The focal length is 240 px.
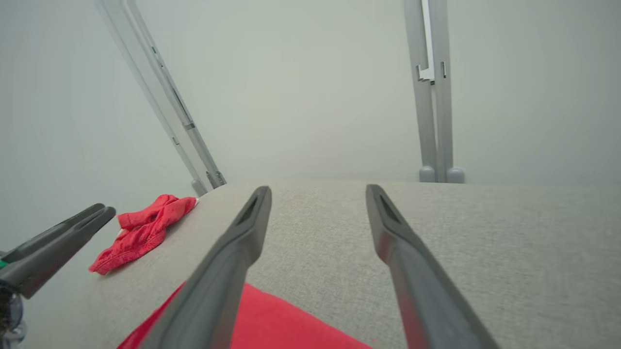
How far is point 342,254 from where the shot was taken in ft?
0.91

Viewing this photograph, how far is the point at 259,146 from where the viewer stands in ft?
3.20

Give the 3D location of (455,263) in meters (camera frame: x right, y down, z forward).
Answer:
(0.139, 0.086, 0.225)

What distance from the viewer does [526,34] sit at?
41.1 centimetres

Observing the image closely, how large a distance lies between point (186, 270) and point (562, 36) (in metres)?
0.72

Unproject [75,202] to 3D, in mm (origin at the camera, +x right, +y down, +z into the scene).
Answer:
(-864, 104, 846)

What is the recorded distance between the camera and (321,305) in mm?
230

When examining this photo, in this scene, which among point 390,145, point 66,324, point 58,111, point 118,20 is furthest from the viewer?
point 118,20

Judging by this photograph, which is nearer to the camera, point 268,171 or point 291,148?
point 291,148

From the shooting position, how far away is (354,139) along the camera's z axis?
72.5 cm

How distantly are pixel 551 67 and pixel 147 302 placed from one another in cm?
76.1

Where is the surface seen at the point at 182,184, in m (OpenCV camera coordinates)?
(-0.618, 0.051, 1.146)

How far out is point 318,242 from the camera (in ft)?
1.01

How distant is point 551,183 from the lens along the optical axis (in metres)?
0.50

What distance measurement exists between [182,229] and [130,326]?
19.8 cm

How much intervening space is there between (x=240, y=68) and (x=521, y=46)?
753mm

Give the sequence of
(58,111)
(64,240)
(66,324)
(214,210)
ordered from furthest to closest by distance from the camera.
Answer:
(58,111) → (214,210) → (66,324) → (64,240)

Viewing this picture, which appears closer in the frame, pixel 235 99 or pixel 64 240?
pixel 64 240

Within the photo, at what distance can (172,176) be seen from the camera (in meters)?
1.11

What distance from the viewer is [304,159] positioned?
87.6 cm

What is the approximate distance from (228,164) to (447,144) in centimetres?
94.0

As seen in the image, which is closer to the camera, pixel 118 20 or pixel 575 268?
pixel 575 268

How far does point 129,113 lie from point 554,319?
127.7cm
